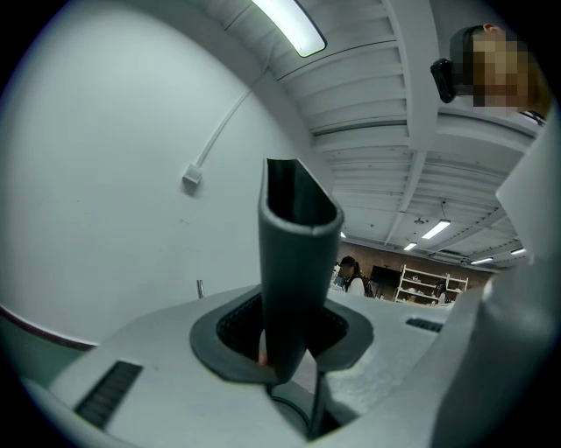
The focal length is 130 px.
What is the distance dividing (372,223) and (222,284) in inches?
204.76

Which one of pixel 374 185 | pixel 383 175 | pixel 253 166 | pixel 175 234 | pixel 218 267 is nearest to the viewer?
pixel 175 234

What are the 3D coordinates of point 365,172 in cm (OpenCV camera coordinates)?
(155.1, -93.0, 211.9)

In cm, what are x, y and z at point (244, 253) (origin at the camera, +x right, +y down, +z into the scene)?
(-30.2, 25.0, 104.8)

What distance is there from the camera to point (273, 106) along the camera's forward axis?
1.048 m

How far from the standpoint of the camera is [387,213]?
10.618 feet

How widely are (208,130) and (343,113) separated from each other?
1.457 m

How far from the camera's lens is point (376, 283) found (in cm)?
529.9

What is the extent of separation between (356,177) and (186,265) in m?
2.905

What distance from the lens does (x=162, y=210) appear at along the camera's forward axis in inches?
22.30

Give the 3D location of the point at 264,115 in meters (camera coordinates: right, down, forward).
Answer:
(-0.149, -0.958, 0.986)

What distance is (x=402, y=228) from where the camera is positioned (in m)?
3.588

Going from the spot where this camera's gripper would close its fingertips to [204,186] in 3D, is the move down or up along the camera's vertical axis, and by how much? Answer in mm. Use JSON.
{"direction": "up", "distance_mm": 277}

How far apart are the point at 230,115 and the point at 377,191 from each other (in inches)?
117.81

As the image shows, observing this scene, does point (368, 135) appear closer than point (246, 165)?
No

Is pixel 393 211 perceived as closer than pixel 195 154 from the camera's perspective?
No

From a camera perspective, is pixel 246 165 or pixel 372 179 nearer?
pixel 246 165

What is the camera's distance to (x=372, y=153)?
1649 mm

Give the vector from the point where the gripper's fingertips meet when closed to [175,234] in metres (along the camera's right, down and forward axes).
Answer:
(-0.606, 0.015, 0.526)

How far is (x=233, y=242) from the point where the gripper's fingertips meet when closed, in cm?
92.8

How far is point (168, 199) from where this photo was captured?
58.4 cm

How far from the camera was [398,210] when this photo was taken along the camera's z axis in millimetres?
2719

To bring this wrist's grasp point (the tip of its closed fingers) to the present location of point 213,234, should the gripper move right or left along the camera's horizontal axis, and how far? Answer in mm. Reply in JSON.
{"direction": "left", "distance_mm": 458}

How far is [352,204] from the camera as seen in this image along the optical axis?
3.497 m

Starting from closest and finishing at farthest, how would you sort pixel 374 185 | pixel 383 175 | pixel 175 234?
pixel 175 234 < pixel 383 175 < pixel 374 185

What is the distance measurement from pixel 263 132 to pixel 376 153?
172.1 cm

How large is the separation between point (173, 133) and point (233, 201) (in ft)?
1.894
